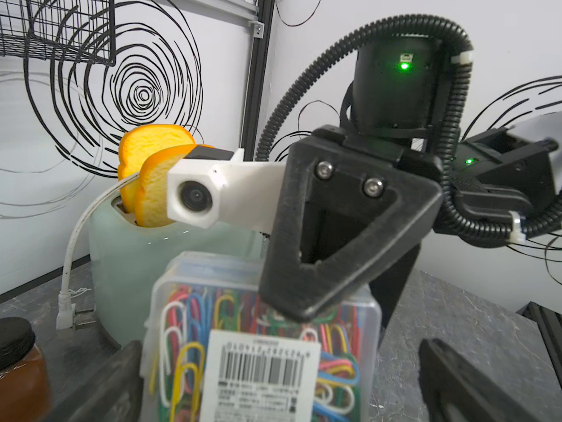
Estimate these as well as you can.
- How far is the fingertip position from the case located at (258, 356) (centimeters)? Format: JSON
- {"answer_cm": 1.9}
